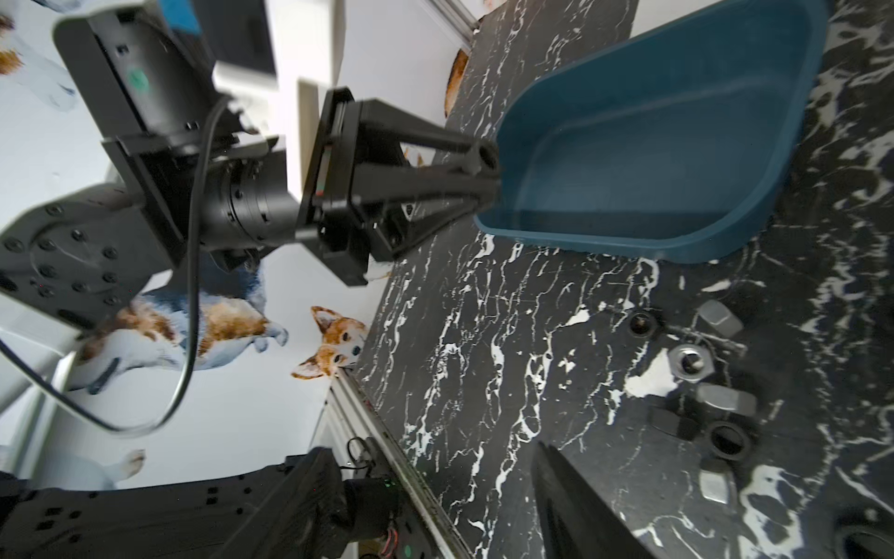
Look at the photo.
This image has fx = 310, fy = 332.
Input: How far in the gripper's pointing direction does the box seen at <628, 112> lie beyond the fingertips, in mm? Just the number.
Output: 288
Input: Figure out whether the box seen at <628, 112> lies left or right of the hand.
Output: right
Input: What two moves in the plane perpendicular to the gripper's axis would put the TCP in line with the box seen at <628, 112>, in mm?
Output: 191 to the right / 92 up
